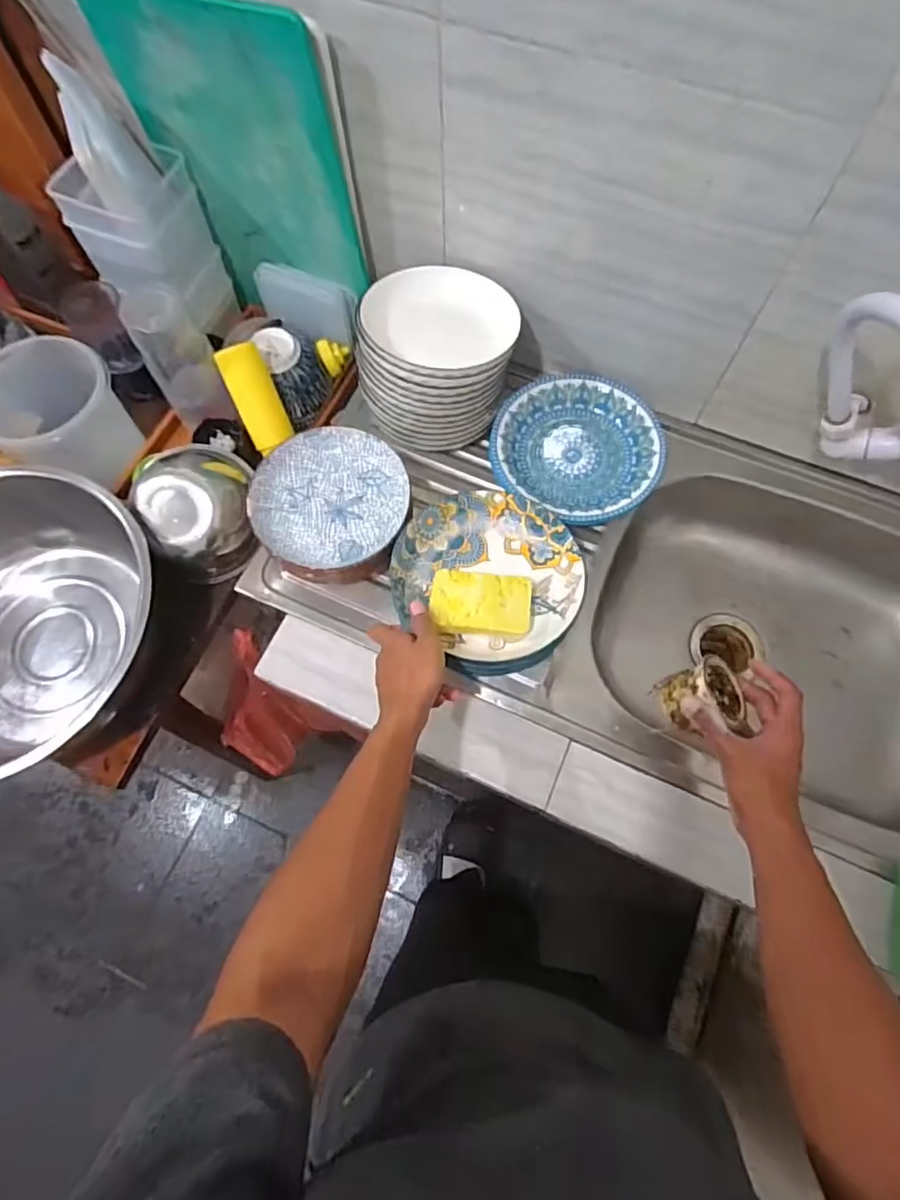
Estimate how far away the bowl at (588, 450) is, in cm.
81.6
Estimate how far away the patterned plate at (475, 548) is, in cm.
71.7
